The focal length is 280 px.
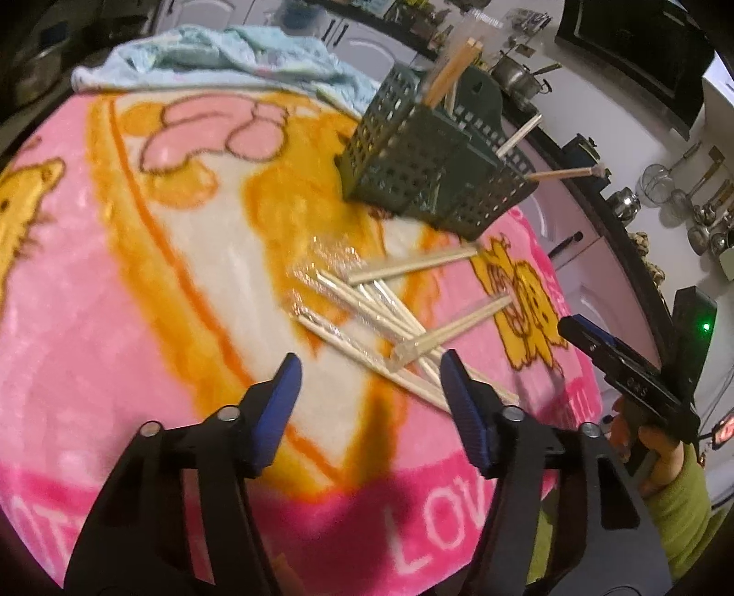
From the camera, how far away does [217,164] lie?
0.185m

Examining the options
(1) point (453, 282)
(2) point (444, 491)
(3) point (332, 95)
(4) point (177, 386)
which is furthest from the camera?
(3) point (332, 95)

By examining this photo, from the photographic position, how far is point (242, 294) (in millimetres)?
148

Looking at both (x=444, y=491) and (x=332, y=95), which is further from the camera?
(x=332, y=95)

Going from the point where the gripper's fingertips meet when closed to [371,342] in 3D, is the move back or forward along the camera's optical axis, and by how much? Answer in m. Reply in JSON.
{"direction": "forward", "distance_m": 0.046}

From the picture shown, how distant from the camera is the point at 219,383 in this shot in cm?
11.8

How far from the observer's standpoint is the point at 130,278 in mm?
114

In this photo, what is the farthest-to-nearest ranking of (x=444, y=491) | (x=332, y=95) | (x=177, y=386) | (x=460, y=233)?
(x=332, y=95)
(x=460, y=233)
(x=444, y=491)
(x=177, y=386)

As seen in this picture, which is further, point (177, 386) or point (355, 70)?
point (355, 70)

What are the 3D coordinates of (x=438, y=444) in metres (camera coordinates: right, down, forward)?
(0.047, 0.099, 0.160)

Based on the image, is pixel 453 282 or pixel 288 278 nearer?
pixel 288 278

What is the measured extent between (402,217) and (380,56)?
1284 mm

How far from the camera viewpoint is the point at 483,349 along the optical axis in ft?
0.760

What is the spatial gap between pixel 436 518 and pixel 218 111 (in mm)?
393

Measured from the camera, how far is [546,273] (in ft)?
1.428

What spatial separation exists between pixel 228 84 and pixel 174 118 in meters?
0.111

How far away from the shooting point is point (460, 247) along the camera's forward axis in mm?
299

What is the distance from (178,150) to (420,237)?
0.772 ft

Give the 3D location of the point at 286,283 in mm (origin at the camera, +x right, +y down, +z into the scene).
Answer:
(-49, -5, 167)

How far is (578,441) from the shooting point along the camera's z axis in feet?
0.187

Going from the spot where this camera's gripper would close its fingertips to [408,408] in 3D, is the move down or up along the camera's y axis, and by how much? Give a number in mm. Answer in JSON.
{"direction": "down", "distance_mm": 38}

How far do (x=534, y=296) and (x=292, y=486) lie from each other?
381mm

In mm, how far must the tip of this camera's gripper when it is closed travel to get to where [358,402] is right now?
34

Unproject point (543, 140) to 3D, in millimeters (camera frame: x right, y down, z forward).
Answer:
(448, -383, 537)

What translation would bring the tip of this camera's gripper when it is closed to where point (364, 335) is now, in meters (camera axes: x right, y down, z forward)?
(-0.001, -0.007, 0.046)

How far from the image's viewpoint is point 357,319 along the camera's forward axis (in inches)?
7.13

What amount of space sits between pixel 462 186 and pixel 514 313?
6.18 inches
